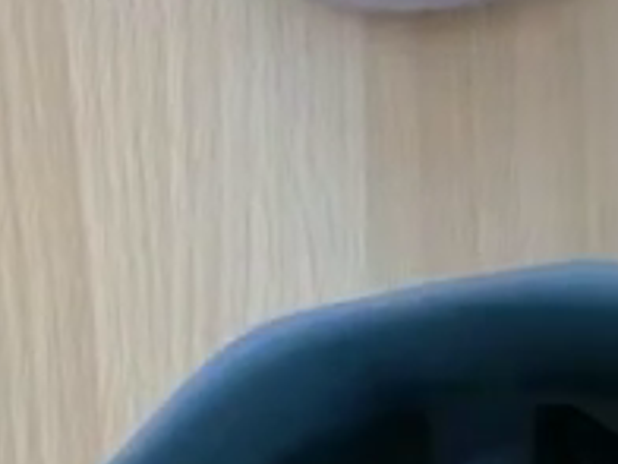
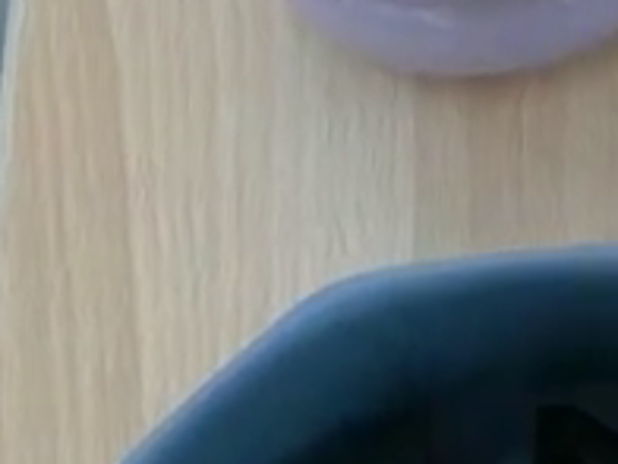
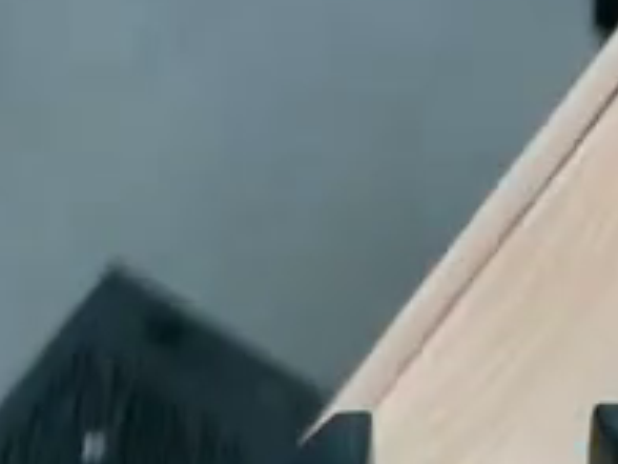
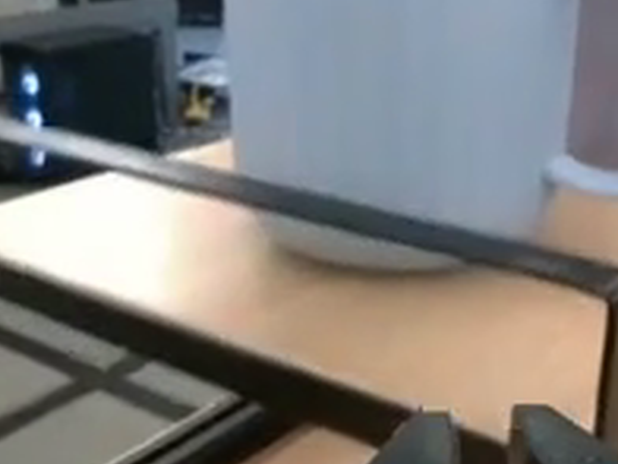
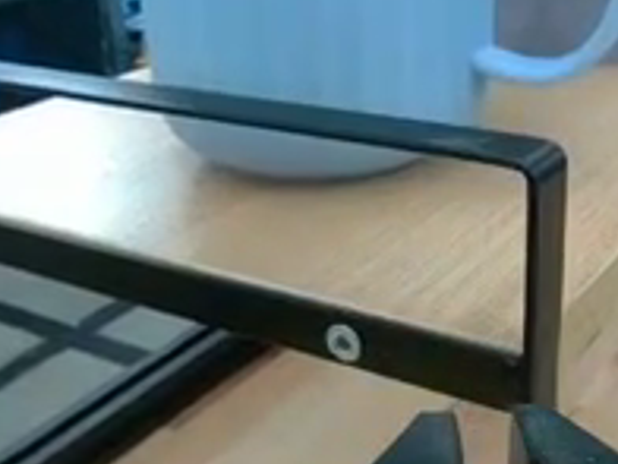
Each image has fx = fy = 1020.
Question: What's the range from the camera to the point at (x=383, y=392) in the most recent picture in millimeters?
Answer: About 428 mm

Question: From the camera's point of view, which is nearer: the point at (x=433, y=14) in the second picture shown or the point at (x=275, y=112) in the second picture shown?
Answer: The point at (x=433, y=14) in the second picture shown

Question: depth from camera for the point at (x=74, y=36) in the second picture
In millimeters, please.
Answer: About 213 mm

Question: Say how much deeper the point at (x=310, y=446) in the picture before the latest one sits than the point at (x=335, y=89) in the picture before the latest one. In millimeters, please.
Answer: About 227 mm

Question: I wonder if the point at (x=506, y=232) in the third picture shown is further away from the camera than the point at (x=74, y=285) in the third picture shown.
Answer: No

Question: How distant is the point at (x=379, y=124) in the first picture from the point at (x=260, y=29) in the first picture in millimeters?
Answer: About 30 mm

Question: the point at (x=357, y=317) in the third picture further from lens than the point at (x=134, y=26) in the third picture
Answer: No

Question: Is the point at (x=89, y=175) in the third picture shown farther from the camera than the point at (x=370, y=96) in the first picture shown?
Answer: Yes

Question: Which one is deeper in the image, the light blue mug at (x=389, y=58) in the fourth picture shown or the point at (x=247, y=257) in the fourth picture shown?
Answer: The point at (x=247, y=257) in the fourth picture shown

